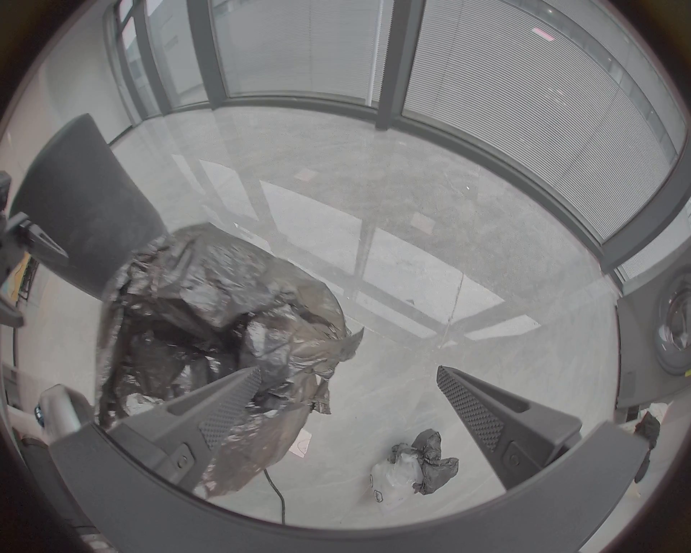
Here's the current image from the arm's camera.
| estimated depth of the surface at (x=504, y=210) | 552 millimeters |
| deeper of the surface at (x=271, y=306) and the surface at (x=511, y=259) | The surface at (x=511, y=259) |
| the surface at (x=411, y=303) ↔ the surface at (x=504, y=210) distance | 579 millimeters |
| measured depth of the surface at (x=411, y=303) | 385 millimeters |
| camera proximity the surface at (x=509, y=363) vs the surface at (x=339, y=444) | The surface at (x=339, y=444) |
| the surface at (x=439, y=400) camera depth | 299 millimeters |
